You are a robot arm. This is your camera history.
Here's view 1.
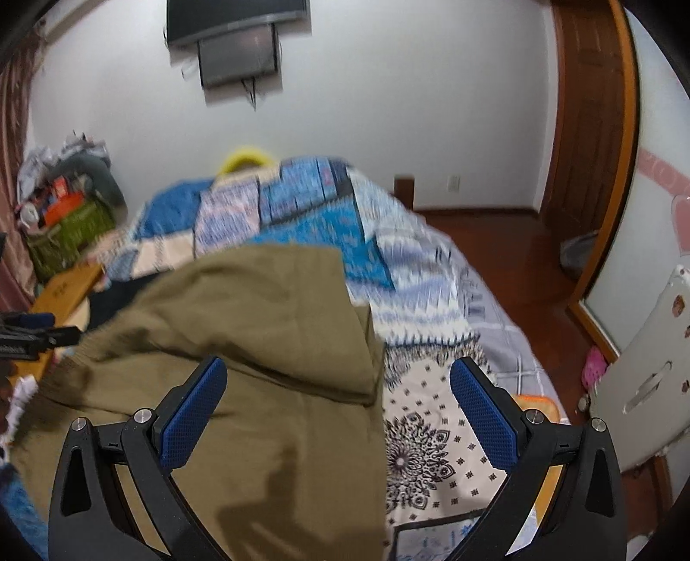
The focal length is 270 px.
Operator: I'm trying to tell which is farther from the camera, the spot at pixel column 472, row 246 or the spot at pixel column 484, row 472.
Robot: the spot at pixel column 472, row 246
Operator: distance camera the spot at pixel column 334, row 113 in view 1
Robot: ~1190 mm
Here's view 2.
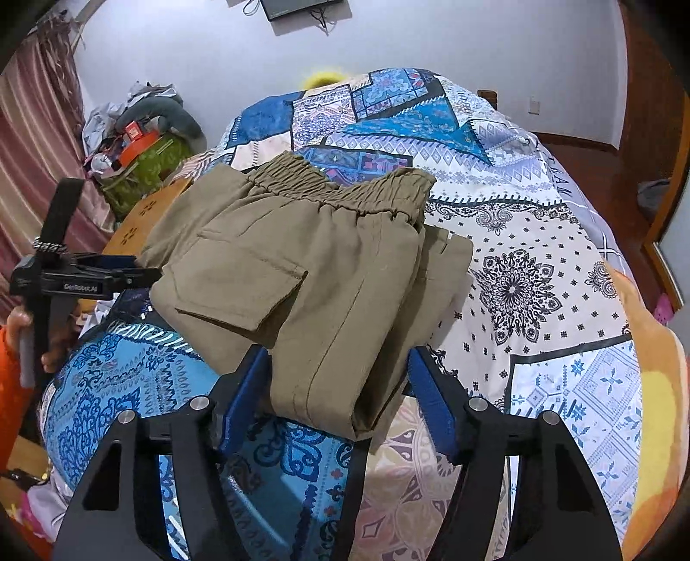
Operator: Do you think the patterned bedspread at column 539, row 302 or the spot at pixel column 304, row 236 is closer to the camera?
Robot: the spot at pixel column 304, row 236
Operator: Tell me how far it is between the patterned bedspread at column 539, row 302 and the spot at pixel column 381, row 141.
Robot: ~295 mm
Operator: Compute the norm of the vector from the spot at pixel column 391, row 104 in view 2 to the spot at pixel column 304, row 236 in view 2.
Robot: ~564 mm
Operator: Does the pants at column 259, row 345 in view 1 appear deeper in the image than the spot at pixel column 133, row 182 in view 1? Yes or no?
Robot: no
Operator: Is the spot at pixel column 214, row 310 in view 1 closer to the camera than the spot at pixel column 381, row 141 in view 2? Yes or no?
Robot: yes
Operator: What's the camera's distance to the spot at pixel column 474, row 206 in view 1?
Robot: ~1687 mm
